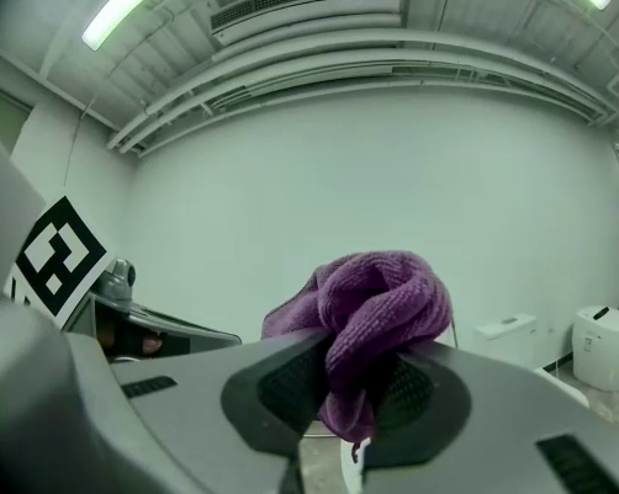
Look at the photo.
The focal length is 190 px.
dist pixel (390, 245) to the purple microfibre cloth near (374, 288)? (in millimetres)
Approximately 1137 mm.

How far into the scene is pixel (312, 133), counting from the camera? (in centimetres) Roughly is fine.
Depth: 135 cm.

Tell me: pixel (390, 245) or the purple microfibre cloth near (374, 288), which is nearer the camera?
The purple microfibre cloth near (374, 288) is closest.

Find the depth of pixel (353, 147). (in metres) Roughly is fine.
The camera is 1.24 m from pixel (353, 147).

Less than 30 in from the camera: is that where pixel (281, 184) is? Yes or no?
no

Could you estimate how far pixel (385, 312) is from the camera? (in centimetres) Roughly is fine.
8 cm or so.

